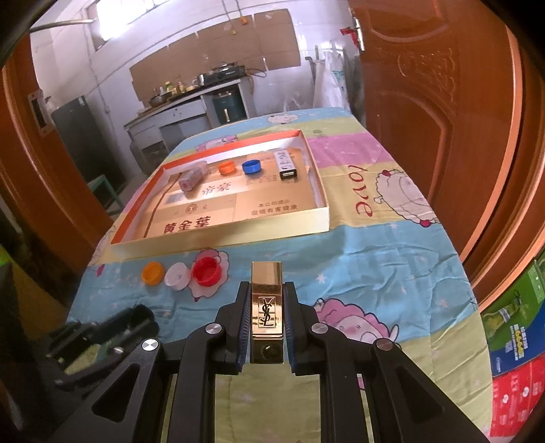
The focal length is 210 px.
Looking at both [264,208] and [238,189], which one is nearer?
[264,208]

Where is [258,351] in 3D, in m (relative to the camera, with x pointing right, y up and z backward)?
(-0.005, -0.061, -0.096)

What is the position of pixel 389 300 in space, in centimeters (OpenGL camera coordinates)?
(10.2, -5.6, -15.0)

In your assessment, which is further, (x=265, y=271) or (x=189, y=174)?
(x=189, y=174)

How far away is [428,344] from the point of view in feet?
0.37

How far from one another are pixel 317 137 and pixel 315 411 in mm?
432

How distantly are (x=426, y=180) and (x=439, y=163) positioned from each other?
0.10 metres

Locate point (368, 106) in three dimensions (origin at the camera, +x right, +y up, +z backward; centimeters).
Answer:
(48.9, 62.3, -81.4)

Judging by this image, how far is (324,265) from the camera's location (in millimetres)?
188

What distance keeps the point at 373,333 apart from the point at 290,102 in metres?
1.36

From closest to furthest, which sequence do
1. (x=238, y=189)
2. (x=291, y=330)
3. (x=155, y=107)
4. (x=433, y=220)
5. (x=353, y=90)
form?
(x=291, y=330), (x=433, y=220), (x=238, y=189), (x=353, y=90), (x=155, y=107)

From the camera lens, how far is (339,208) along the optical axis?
23.6cm

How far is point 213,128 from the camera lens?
1595mm

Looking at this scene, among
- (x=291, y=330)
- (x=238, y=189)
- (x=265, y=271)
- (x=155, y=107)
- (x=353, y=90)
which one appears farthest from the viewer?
(x=155, y=107)

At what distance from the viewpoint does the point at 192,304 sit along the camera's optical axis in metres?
0.19

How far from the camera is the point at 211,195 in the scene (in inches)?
11.98

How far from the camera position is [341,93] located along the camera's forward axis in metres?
1.10

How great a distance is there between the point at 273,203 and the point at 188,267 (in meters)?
0.13

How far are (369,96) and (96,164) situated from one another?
2.89 meters

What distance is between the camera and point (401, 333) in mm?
128

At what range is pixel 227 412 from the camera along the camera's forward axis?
115 millimetres

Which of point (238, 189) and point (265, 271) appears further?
point (238, 189)

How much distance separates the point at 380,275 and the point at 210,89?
1705 mm
